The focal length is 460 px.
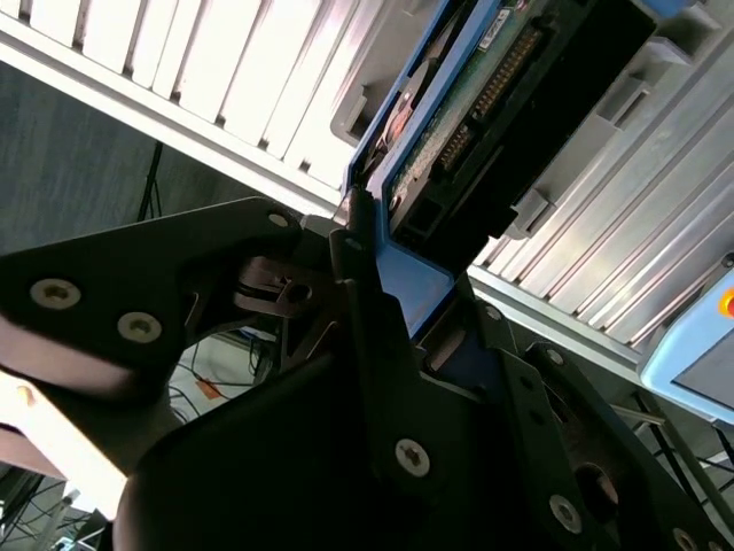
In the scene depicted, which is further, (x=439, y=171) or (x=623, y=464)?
(x=439, y=171)

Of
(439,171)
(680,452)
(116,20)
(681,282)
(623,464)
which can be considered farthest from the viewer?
(680,452)

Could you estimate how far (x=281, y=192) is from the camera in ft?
1.359

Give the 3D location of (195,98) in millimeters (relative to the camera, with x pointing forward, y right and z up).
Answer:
(374, -141, 144)

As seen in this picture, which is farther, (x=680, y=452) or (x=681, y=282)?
(x=680, y=452)

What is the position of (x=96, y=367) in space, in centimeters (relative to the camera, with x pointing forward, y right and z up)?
(6.5, -3.9, -1.4)

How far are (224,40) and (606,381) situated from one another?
1.630 m

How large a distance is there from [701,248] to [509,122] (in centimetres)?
42.8

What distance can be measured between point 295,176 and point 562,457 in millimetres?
359

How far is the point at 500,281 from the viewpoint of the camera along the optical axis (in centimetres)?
45.6

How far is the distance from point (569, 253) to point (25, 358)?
1.471 ft

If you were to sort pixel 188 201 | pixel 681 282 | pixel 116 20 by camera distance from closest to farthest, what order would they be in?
1. pixel 116 20
2. pixel 681 282
3. pixel 188 201

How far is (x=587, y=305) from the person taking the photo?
0.471 m

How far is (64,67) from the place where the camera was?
36.5 cm

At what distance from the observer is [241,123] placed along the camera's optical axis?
38.4 centimetres

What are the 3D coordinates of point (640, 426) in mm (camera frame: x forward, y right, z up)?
(1547, 945, -532)

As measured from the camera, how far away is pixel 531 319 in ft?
1.577

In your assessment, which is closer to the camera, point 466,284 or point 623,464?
point 623,464

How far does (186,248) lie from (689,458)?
5.793 feet

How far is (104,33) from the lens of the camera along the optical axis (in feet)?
1.149

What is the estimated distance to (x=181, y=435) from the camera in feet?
0.204

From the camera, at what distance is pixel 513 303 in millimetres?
471

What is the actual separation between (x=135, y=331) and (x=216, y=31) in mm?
348
